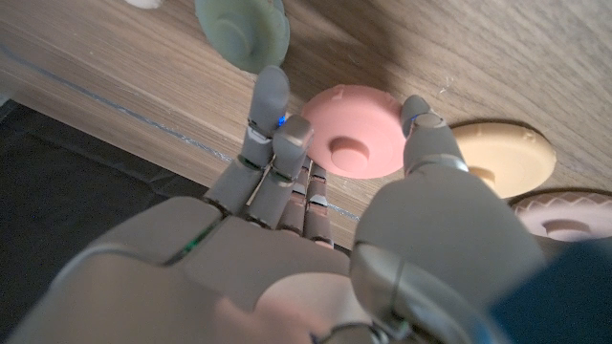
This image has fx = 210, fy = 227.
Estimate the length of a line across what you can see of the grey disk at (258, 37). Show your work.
Physical size ≈ 5.9 cm
Edges: (206, 37), (289, 37)
Apparent size = 289 − 206 = 83 px
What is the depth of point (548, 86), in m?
0.126
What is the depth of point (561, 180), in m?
0.179
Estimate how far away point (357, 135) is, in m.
0.129
